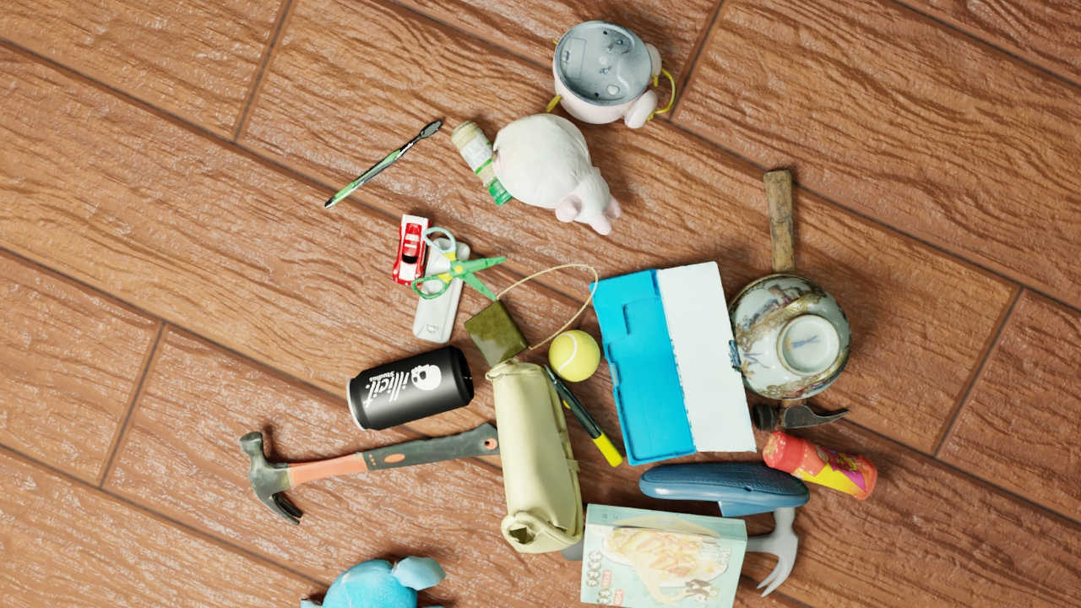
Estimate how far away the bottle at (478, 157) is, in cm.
97.5
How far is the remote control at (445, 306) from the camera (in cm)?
100.1
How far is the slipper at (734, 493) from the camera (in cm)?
98.0
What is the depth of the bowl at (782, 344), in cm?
92.9
